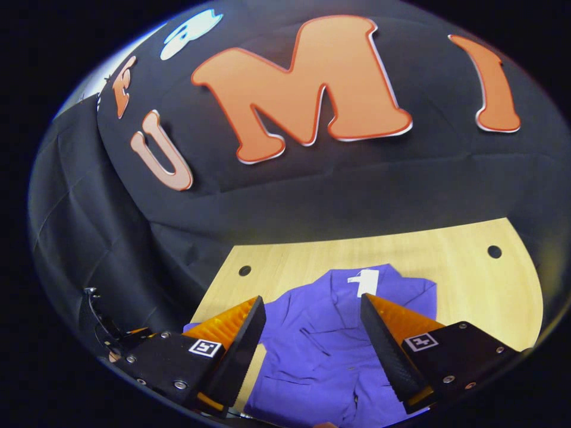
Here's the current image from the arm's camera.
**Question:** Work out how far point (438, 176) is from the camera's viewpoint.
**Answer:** Around 0.329 metres.

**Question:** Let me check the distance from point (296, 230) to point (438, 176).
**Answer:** Around 0.478 metres.

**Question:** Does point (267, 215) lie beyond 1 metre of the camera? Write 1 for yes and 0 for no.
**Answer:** 0

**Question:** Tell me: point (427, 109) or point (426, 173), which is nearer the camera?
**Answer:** Point (427, 109).

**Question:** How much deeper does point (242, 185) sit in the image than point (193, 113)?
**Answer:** Around 0.160 metres.

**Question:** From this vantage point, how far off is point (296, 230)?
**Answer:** Around 0.650 metres.

